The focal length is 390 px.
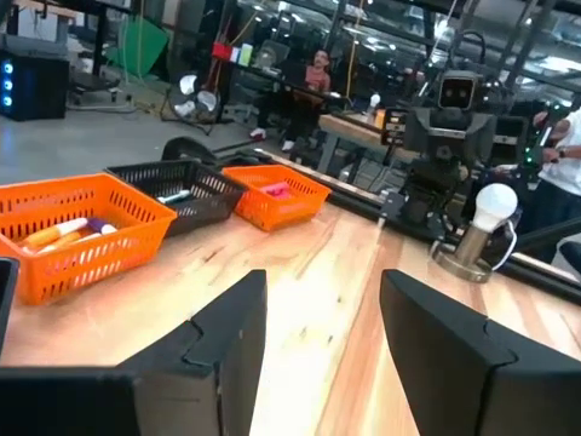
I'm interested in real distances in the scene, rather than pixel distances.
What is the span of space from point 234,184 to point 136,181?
5.05 inches

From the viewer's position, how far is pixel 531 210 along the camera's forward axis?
2.13 m

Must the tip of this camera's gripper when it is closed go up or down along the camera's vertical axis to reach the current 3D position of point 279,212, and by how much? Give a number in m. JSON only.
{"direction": "up", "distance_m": 0.028}

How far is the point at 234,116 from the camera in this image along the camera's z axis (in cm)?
465.8

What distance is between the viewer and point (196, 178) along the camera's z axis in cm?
57.8

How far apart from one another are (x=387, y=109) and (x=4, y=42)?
3.58m

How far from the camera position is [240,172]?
618 mm

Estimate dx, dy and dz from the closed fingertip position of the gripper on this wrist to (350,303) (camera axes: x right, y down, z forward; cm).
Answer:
(5.9, 7.9, 34.7)

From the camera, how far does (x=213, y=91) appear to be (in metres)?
4.37

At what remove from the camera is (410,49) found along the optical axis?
3654mm

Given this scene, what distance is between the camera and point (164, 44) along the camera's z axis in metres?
4.50

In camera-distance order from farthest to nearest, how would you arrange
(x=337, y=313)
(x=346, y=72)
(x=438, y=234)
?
(x=346, y=72) → (x=438, y=234) → (x=337, y=313)

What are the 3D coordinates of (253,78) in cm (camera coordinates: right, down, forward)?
(-40.6, -153.3, 431.4)

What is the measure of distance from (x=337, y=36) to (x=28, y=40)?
106.79 inches

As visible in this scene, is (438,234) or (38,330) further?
(438,234)

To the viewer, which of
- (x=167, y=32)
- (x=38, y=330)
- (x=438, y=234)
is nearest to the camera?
(x=38, y=330)

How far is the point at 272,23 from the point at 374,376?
4.16m

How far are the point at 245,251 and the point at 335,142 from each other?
1.60 metres

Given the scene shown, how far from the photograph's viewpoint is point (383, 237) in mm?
684

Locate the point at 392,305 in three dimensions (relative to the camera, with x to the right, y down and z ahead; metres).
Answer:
(0.025, 0.022, 0.097)

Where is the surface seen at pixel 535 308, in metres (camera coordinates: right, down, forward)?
(0.381, 0.140, 0.602)

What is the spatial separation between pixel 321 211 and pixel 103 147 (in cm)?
285.9

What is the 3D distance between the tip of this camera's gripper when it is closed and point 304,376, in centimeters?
24.6

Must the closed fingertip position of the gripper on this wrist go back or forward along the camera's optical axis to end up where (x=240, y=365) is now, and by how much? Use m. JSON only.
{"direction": "back", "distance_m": 0.037}

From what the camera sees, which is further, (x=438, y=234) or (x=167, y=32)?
(x=167, y=32)

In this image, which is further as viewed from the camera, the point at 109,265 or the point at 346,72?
the point at 346,72

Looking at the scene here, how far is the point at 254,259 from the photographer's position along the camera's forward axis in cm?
48.2
